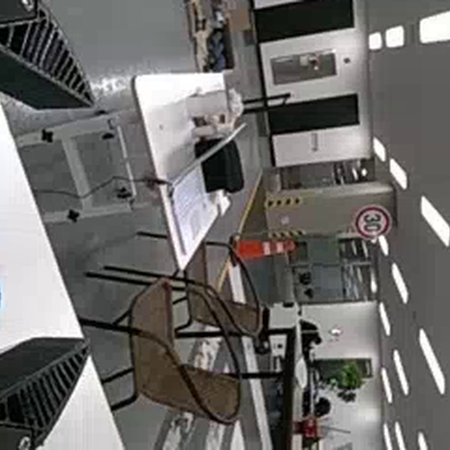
Input: Not the length, the width: how wide is the round red-rimmed sign? In metres, please. A rough figure will do. Leave out the unit.
Output: 0.5
Input: Give me the range from the camera to the round red-rimmed sign. In metres, please. A rough figure will do. Leave out the unit.
Output: 5.0
